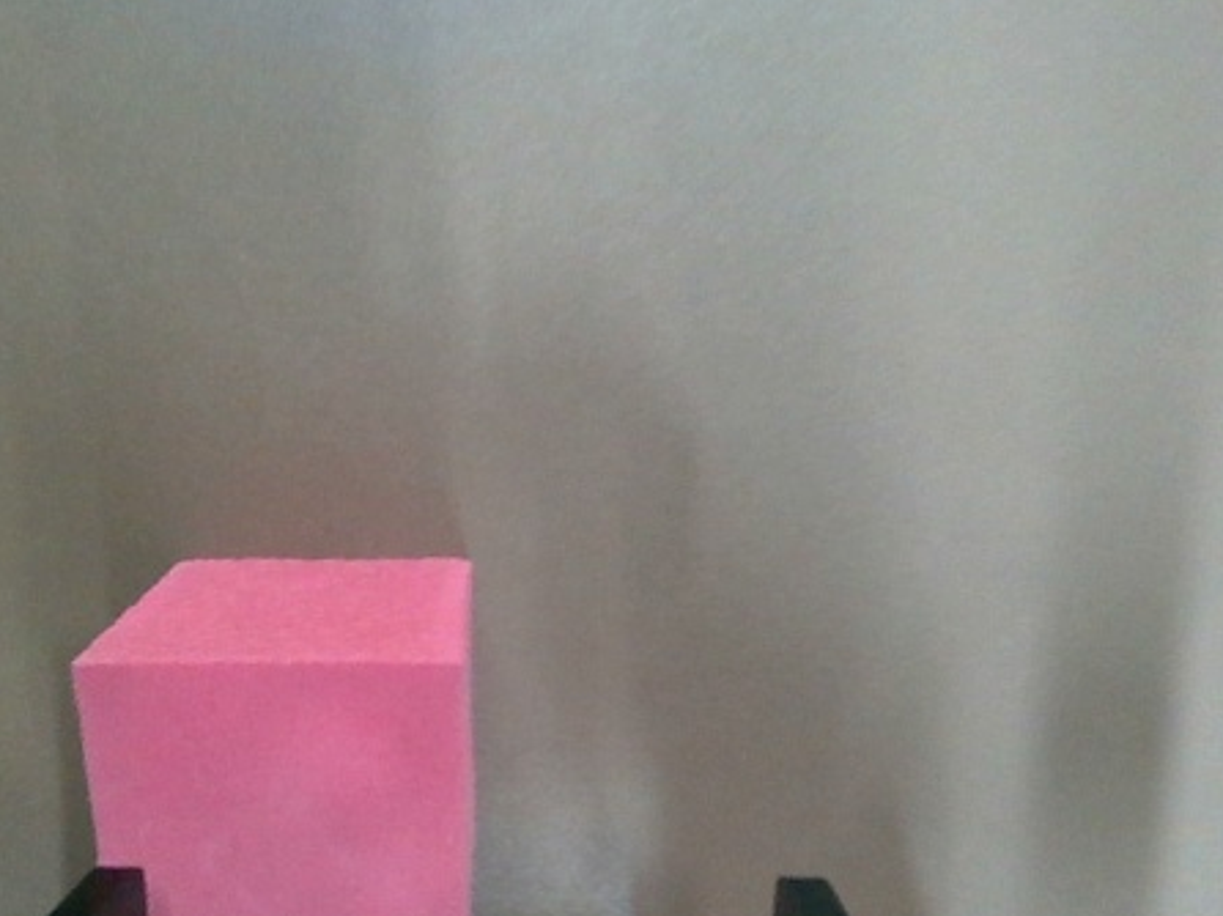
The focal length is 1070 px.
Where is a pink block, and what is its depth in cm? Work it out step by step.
Pixel: (275, 708)
Edges: (89, 782), (470, 782)
Span in the image = 470 - 89 = 381 px
True span ≈ 5.7 cm
Distance = focal length × true span / span in the image = 1070 × 5.7 / 381 = 16.0 cm
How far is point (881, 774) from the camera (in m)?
0.230
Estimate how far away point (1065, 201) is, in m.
0.207
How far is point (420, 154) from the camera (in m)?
0.199
